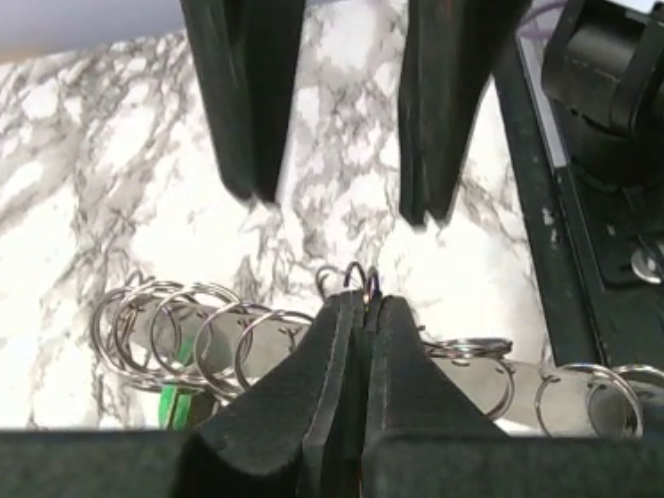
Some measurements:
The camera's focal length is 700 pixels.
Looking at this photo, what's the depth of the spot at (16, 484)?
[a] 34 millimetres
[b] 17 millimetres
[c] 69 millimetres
[a] 34 millimetres
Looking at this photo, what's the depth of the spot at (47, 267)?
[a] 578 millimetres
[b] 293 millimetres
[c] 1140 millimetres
[a] 578 millimetres
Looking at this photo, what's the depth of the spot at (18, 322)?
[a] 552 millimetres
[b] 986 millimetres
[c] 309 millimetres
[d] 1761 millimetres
[a] 552 millimetres
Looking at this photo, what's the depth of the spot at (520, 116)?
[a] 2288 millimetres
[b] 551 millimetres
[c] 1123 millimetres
[b] 551 millimetres
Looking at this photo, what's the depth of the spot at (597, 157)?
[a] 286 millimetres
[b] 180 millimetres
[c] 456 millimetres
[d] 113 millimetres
[c] 456 millimetres
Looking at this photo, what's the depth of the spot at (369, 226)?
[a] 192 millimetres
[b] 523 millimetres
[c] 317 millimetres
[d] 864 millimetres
[b] 523 millimetres
